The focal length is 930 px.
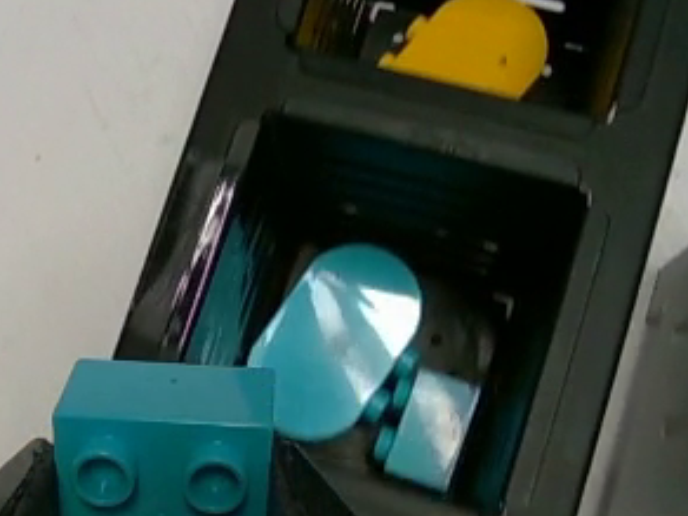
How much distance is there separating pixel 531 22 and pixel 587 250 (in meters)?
0.12

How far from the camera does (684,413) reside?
26.6 cm

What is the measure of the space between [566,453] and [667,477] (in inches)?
3.04

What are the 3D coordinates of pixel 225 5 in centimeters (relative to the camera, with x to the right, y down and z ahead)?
(-4.8, -9.9, 37.4)

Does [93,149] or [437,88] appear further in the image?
[93,149]

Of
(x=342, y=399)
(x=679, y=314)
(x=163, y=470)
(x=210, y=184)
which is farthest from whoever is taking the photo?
(x=679, y=314)

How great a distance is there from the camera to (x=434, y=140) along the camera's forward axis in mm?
217

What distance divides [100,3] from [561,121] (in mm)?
227

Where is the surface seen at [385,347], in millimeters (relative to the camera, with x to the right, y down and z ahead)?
(12, 27, 278)

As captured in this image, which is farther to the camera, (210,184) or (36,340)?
(36,340)

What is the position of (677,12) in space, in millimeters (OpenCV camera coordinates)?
(73, -54, 225)

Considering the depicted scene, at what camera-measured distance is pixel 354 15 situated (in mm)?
307

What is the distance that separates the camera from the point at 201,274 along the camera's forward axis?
21.1cm

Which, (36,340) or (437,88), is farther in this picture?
(36,340)

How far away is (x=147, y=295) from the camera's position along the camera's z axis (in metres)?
0.21

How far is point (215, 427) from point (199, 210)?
0.10m

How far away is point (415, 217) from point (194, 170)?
0.07m

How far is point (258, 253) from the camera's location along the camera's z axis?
256 millimetres

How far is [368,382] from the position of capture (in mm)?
274

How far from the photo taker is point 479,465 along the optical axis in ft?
0.79

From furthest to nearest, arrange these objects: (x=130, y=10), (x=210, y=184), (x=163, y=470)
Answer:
(x=130, y=10) → (x=210, y=184) → (x=163, y=470)

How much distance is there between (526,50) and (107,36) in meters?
0.17

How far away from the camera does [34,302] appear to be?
1.125 feet
